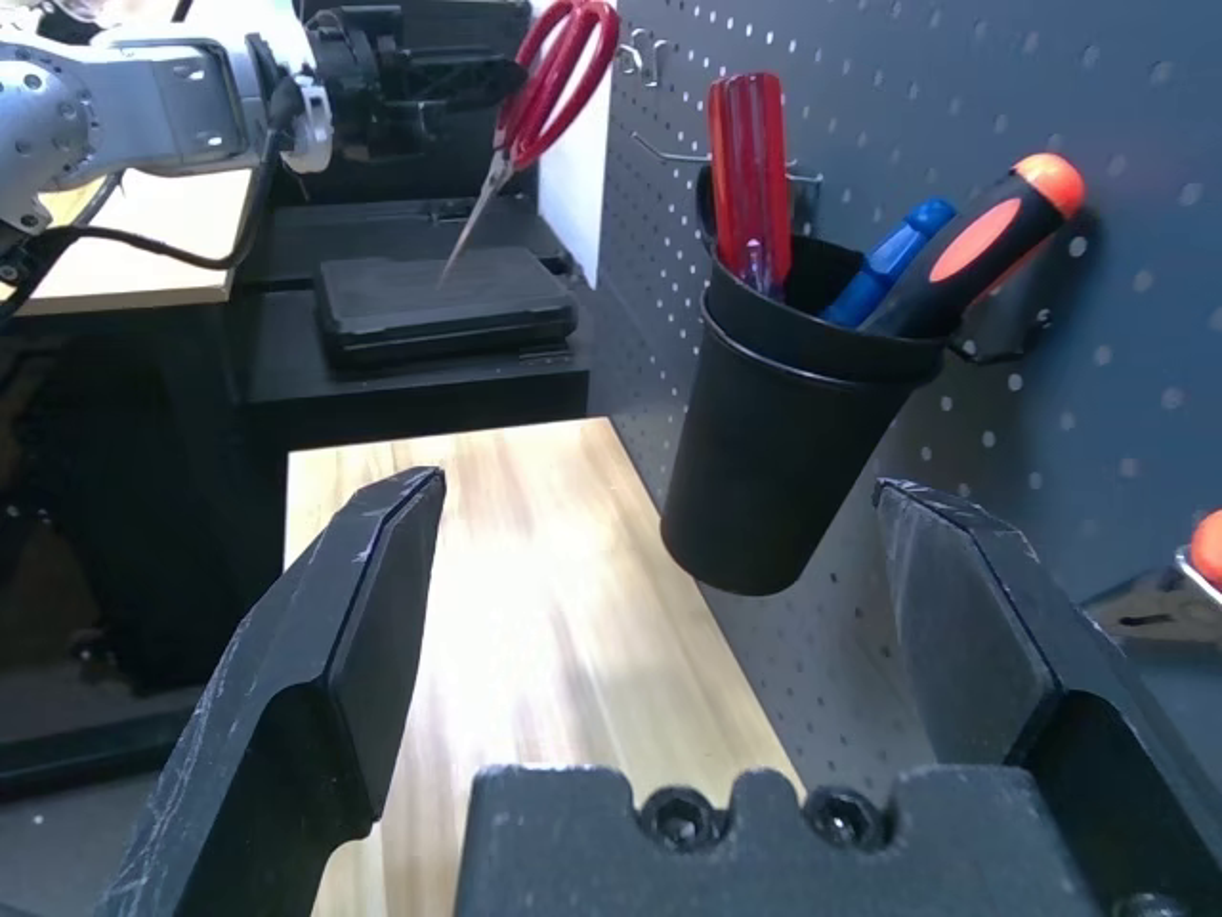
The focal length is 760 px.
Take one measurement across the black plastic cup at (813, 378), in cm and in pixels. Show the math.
Real span ≈ 13.2 cm
Opposite edges: (771, 593), (839, 247)
Span in the image = sqrt((839 - 771)^2 + (593 - 247)^2) = 353 px
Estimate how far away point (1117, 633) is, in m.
0.222
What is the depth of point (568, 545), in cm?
59.7
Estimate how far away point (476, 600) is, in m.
0.542
